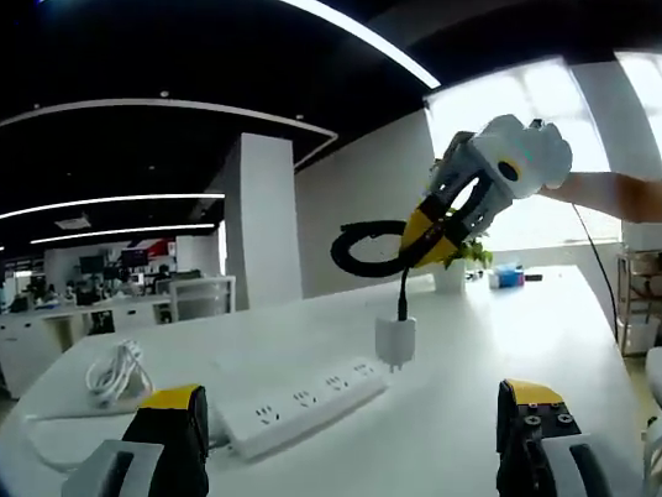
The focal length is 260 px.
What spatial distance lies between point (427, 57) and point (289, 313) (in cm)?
243.1

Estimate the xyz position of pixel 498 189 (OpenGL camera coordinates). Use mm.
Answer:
(173, 65, -229)

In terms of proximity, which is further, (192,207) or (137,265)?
(192,207)

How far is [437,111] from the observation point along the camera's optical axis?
2.302m

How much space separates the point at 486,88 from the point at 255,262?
3036 mm

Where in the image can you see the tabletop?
[458,376]

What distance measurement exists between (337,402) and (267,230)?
2.798 meters

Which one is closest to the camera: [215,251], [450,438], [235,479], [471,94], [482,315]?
[235,479]

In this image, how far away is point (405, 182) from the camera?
2.566m

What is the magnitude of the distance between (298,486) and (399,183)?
2733 millimetres

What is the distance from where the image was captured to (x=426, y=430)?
17.9 centimetres

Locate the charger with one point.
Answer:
[395, 340]

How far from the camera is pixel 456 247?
0.794ft

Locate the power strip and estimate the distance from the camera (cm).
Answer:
(301,403), 22.0 cm

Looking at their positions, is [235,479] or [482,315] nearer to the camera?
[235,479]

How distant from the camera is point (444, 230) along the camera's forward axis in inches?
9.55

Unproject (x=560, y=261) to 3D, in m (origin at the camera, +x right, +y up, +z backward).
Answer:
(1.837, -0.063, -1.504)

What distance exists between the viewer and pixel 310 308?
907 millimetres

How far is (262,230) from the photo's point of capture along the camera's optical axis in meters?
2.876

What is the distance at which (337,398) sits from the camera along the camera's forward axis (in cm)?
23.8
